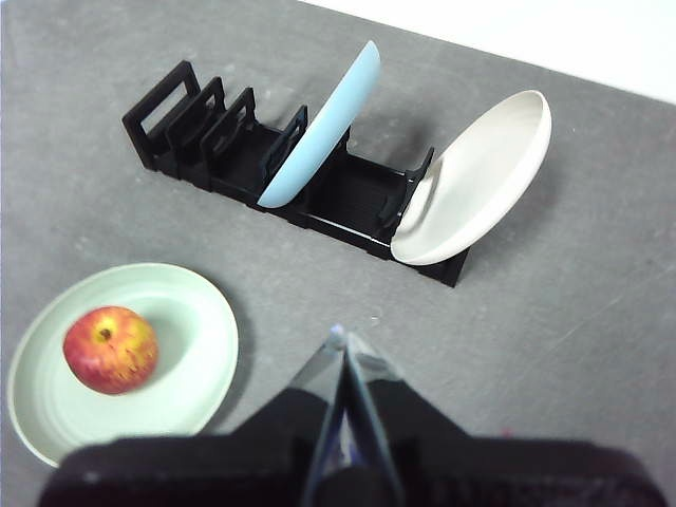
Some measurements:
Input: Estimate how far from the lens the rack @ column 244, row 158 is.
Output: about 23.5 in
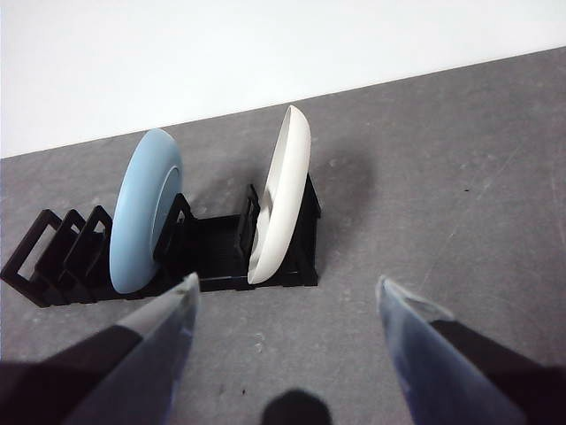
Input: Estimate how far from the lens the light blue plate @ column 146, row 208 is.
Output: about 15.9 in
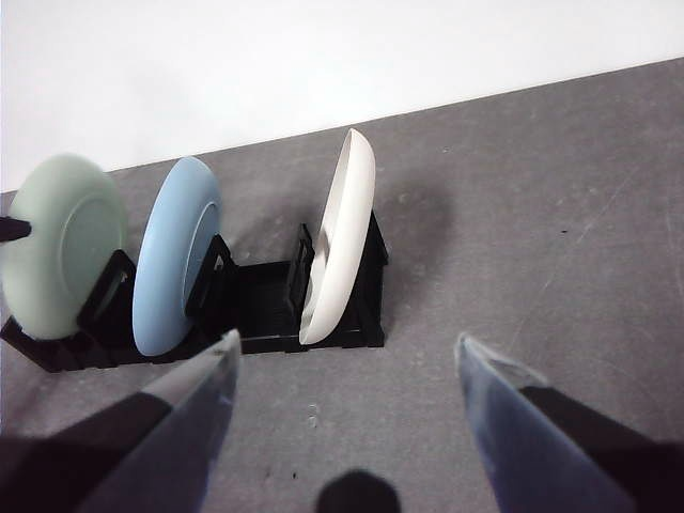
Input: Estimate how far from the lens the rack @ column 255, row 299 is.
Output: about 21.6 in
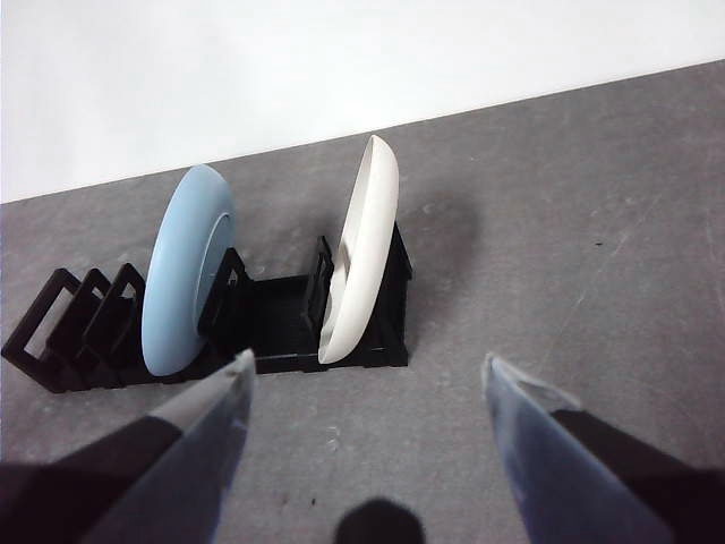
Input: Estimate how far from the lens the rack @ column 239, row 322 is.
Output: about 21.4 in
